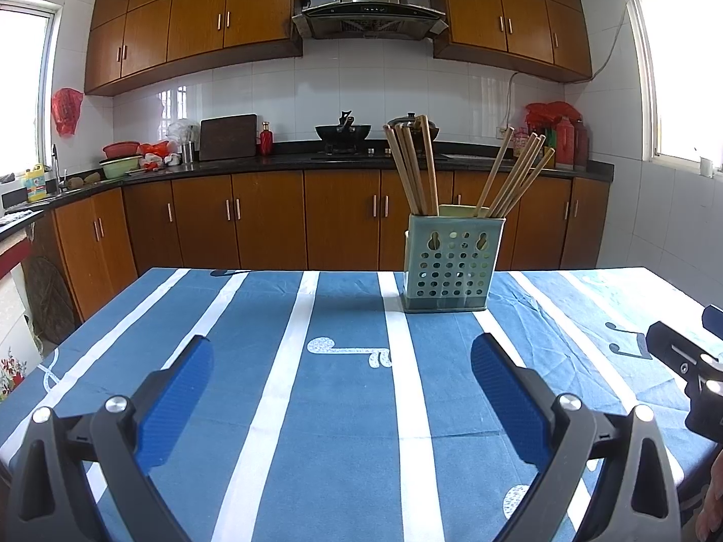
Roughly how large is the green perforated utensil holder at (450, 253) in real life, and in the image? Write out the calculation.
Actual size ≈ 15.5 cm
Edges: (451, 311), (456, 205)
Size in the image = √((456 - 451)² + (311 - 205)²) = 106 px
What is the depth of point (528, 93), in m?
1.81
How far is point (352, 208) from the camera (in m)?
1.57
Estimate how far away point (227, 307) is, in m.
0.45
